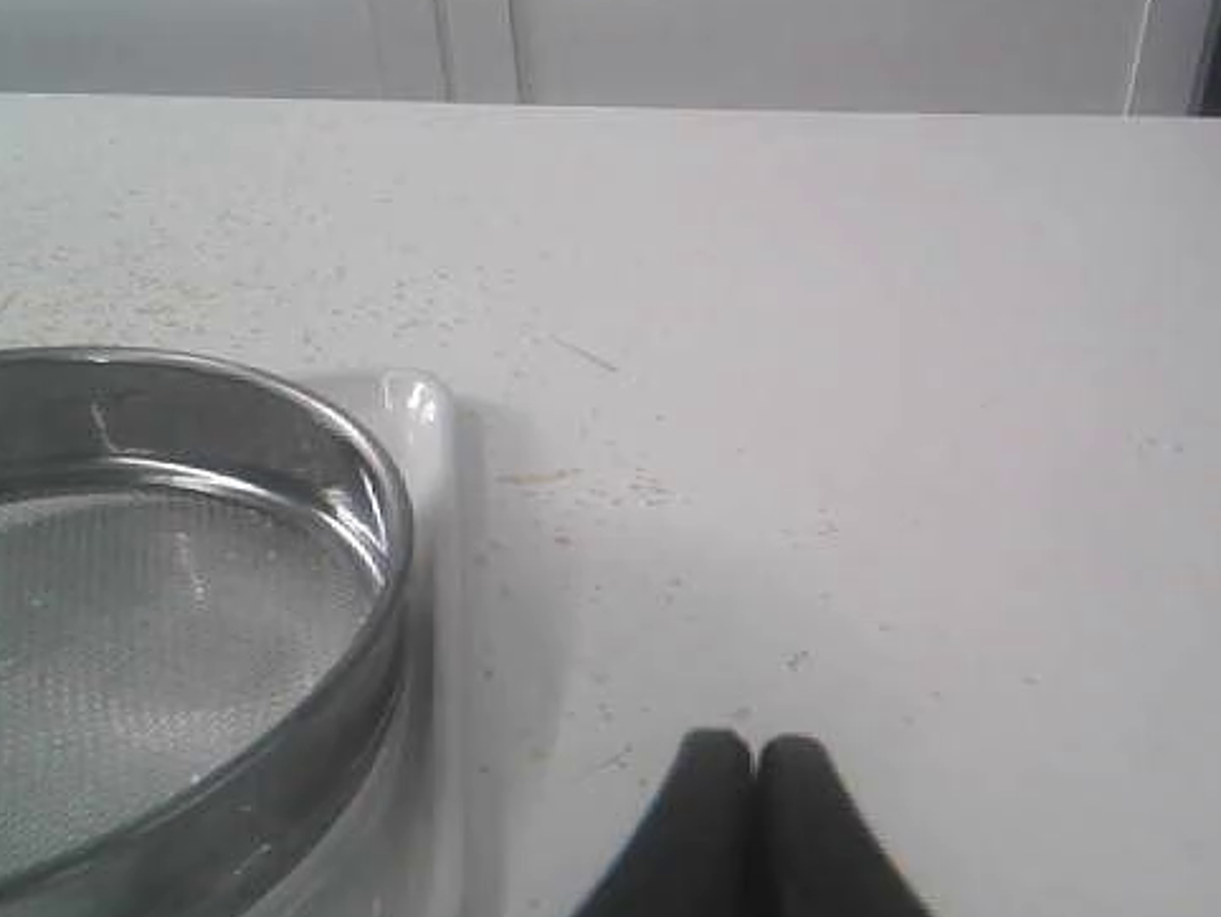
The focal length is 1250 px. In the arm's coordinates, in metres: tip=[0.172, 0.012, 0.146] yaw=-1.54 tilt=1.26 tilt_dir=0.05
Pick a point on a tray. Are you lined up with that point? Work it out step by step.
Tray: at (442, 781)
Going straight down, the gripper lands: below the picture
Offset right in the picture: about -0.084 m
Offset up in the picture: about 0.133 m
Picture right, in the arm's axes = (cos(yaw), sin(yaw)) = (cos(-1.54), sin(-1.54)) = (0.031, -1.000)
Picture up, in the arm's axes = (-sin(yaw), cos(yaw)) = (1.000, 0.031)
Move = offset right * picture right + offset up * picture up = -0.084 * (0.031, -1.000) + 0.133 * (1.000, 0.031) = (0.130, 0.088) m
Target = tip + move = (0.172, 0.012) + (0.130, 0.088) = (0.302, 0.100) m
Distance to move = sqrt(0.130^2 + 0.088^2) = 0.157 m
Lined up (within 0.02 m)? 0.157 >= 0.02, so no
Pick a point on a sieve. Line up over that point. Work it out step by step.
Sieve: at (125, 654)
Going straight down, the gripper lands: below the picture
Offset right in the picture: about -0.179 m
Offset up in the picture: about 0.175 m
Picture right, in the arm's axes = (cos(yaw), sin(yaw)) = (cos(-1.54), sin(-1.54)) = (0.031, -1.000)
Picture up, in the arm's axes = (-sin(yaw), cos(yaw)) = (1.000, 0.031)
Move = offset right * picture right + offset up * picture up = -0.179 * (0.031, -1.000) + 0.175 * (1.000, 0.031) = (0.169, 0.184) m
Target = tip + move = (0.172, 0.012) + (0.169, 0.184) = (0.341, 0.196) m
Distance to move = sqrt(0.169^2 + 0.184^2) = 0.250 m
Lined up already (within 0.02 m)? 0.250 >= 0.02, so no
